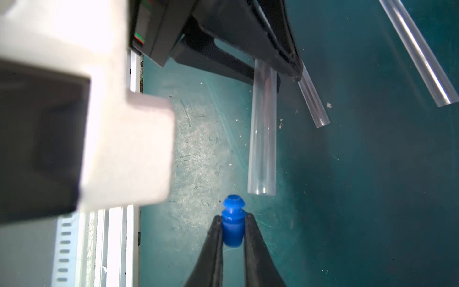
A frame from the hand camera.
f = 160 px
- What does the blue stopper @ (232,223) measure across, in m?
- 0.012 m
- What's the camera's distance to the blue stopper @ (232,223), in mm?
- 85 mm
